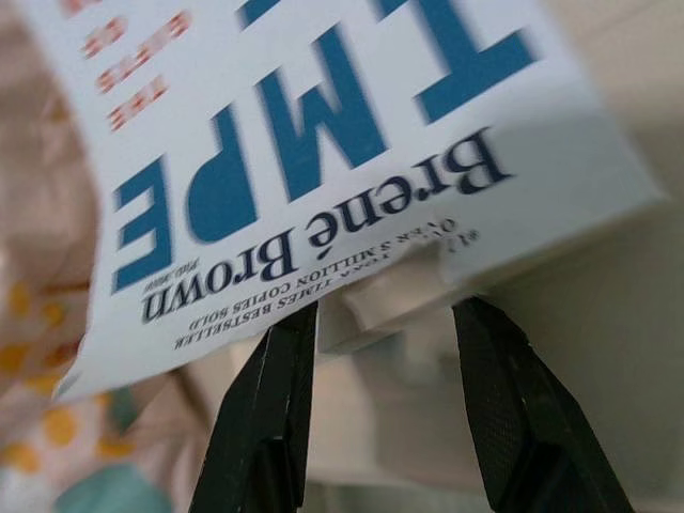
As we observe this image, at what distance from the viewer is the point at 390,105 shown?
9.6 cm

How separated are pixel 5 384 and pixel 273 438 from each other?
0.20 m

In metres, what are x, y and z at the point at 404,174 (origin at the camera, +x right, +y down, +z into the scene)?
(0.013, -0.016, 0.090)

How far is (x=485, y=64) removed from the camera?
3.29 inches

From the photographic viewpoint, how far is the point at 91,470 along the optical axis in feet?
0.68

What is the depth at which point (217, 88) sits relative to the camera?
0.12 meters

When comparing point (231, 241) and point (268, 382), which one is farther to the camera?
point (231, 241)

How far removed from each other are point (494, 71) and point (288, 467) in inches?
3.14

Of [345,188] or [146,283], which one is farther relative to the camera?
[146,283]

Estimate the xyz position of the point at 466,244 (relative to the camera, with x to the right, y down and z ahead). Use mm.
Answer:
(22, -1, 79)

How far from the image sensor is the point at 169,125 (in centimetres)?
12.6

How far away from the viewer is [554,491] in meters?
0.07

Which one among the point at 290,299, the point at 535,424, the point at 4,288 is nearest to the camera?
the point at 535,424

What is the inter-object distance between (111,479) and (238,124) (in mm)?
193

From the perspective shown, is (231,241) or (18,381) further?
(18,381)

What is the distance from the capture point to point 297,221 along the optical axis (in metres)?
0.10

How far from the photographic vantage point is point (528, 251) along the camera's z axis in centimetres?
7.4

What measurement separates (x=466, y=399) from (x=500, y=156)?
0.167 ft

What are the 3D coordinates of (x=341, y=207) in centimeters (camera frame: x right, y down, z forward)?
(0.0, -0.9, 9.3)

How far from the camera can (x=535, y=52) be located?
80 mm

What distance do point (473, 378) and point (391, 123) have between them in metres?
0.06

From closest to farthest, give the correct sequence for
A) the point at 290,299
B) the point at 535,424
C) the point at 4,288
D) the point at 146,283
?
the point at 535,424 → the point at 290,299 → the point at 146,283 → the point at 4,288

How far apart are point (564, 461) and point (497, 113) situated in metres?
0.06
